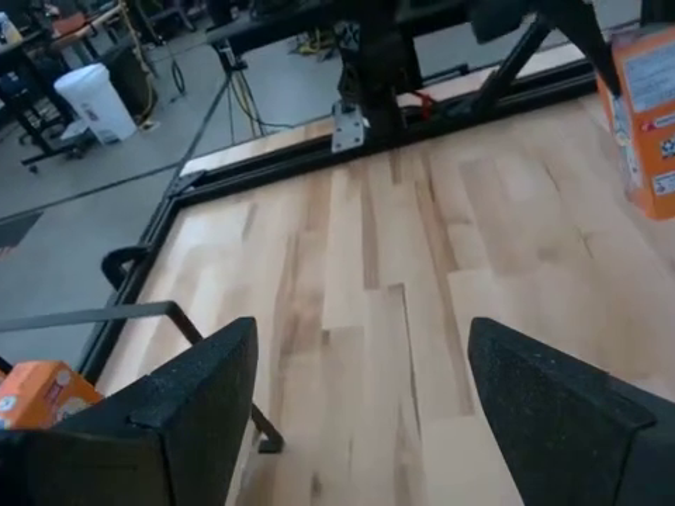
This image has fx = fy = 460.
Is the orange box located at (42,394) further left than the gripper is? Yes
